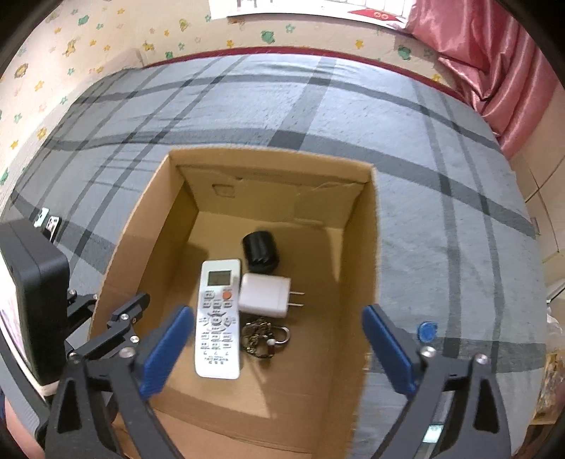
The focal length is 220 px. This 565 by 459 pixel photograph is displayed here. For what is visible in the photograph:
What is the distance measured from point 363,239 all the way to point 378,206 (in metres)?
0.039

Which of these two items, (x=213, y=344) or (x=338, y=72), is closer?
(x=213, y=344)

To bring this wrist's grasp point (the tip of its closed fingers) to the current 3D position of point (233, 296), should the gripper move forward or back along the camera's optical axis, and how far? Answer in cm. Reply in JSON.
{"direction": "forward", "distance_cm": 9.9}

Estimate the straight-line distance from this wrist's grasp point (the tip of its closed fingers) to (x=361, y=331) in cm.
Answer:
6.8

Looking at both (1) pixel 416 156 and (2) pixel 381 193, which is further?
(1) pixel 416 156

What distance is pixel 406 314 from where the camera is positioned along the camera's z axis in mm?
222

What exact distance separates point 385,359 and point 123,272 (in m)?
0.210

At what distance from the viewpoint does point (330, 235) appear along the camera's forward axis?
274 millimetres

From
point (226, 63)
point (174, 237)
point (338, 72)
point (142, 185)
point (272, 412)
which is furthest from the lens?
point (226, 63)

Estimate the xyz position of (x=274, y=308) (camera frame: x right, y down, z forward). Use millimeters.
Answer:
(-4, 63, 211)

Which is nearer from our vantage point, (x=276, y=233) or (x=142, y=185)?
(x=276, y=233)

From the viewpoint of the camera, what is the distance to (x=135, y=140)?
0.413 metres

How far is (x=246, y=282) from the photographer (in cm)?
22.4

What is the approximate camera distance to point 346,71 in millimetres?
493

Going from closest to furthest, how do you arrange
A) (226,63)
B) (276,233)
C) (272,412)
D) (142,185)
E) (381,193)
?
(272,412) → (276,233) → (381,193) → (142,185) → (226,63)

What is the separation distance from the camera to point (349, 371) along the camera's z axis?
14.7 cm

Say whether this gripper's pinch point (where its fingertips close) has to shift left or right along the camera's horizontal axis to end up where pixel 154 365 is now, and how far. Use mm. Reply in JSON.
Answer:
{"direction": "left", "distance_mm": 49}

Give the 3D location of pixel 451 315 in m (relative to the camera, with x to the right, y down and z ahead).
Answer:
(0.233, 0.096, 0.212)

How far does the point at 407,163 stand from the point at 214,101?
478 millimetres

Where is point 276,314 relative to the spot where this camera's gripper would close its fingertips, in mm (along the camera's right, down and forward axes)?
(-4, 33, 82)

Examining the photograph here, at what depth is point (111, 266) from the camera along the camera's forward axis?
15.0 centimetres

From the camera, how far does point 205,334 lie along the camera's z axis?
0.205 m

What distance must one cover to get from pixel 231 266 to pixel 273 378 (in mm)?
136

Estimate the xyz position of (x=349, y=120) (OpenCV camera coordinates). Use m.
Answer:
(0.149, -0.264, 0.390)

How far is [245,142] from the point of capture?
0.364 metres

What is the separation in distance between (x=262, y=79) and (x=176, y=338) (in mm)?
655

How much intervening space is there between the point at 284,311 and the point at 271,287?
0.095ft
